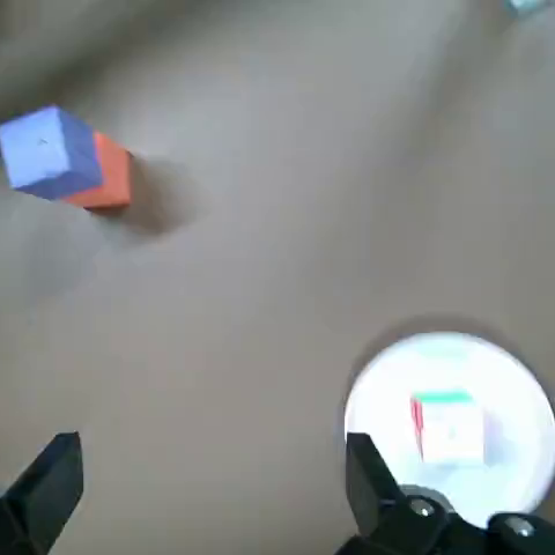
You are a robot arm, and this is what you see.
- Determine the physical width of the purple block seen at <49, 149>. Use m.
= 0.08
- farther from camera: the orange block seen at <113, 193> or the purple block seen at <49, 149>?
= orange block
